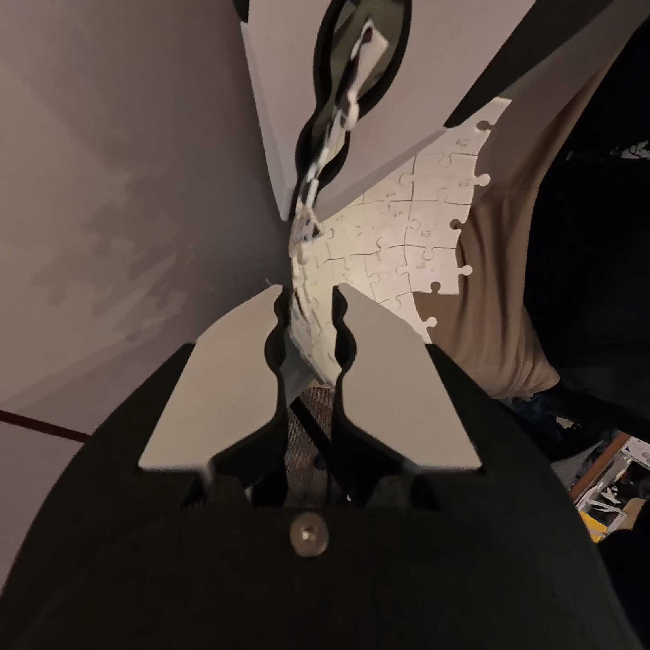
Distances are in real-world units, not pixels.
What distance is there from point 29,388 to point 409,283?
0.629 ft

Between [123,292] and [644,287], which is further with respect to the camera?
[644,287]

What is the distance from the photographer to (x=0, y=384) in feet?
0.415

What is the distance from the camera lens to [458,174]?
163 millimetres

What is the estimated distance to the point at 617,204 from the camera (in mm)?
230

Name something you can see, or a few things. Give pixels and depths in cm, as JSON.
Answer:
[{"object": "curved white puzzle sheet", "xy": [416, 246], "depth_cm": 18.2}]

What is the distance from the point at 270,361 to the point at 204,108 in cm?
10.2

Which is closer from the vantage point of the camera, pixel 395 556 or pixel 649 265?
pixel 395 556

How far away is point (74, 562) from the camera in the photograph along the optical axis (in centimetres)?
4.9

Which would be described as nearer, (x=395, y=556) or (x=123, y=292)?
(x=395, y=556)

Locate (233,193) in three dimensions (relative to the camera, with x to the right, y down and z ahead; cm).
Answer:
(-4.2, -5.9, 13.8)

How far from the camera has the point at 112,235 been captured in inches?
4.82

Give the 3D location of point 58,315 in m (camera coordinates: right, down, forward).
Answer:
(-0.110, -0.004, 0.126)

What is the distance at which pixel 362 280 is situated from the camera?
0.181 m

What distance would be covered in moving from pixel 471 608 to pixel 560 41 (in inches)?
4.22

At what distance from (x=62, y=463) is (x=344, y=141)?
8.18 inches

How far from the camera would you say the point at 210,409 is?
0.073 metres

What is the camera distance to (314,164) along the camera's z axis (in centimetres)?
9.5
